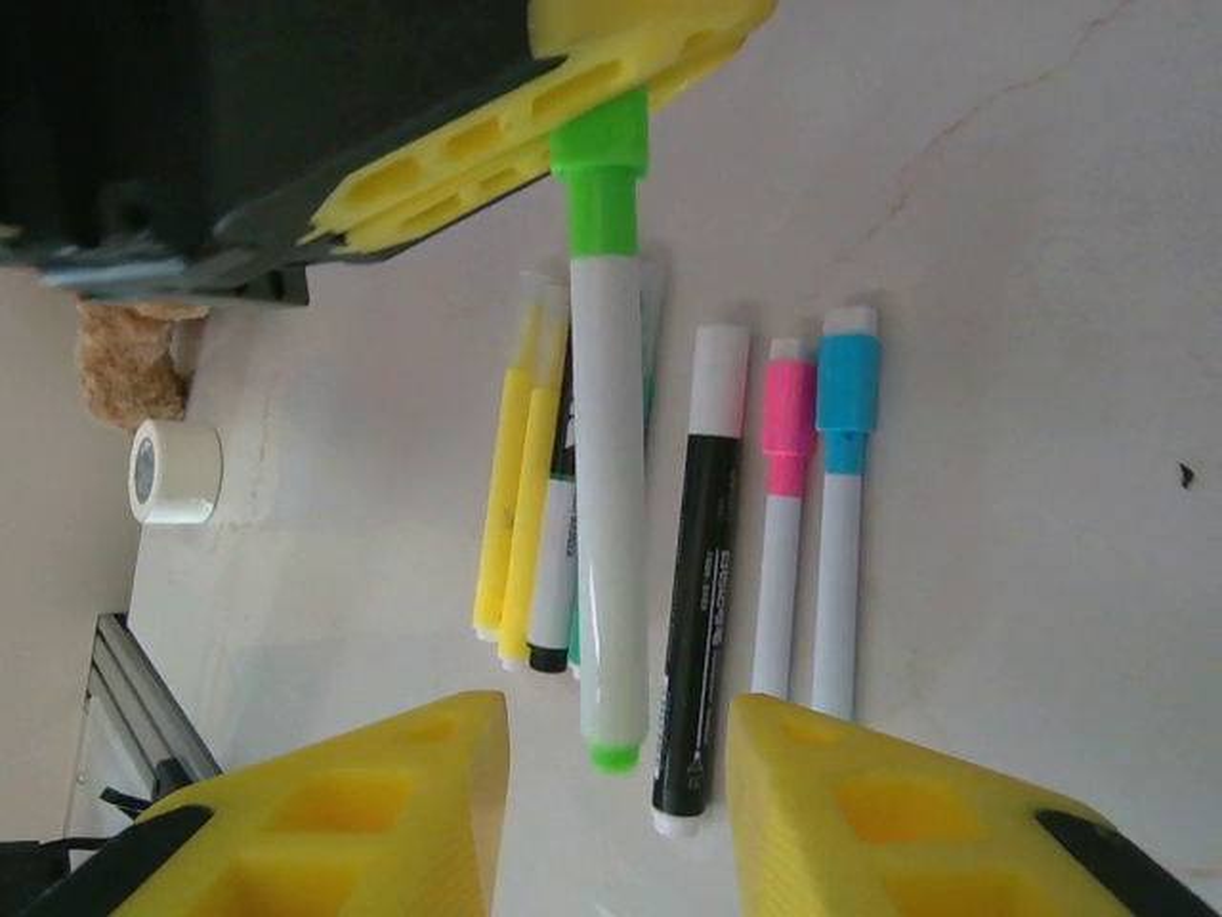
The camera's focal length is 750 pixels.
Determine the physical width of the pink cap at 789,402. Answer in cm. 1.3 centimetres
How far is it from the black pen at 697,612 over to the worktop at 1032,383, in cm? 10.0 centimetres
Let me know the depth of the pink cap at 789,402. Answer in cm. 19.3 centimetres
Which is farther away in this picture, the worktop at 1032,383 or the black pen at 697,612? The black pen
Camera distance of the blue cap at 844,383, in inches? 7.3 inches
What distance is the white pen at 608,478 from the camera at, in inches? 3.8 inches
